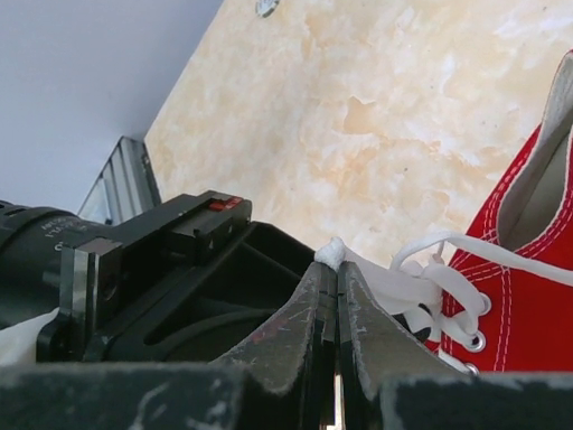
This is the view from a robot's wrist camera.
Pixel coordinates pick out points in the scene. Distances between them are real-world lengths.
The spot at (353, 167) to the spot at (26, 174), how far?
Approximately 0.567 m.

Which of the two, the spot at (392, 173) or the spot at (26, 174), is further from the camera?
The spot at (26, 174).

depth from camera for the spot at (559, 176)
Approximately 0.176 m.

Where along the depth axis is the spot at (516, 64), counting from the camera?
Approximately 0.264 m.

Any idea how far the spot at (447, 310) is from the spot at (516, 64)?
Approximately 0.161 m.

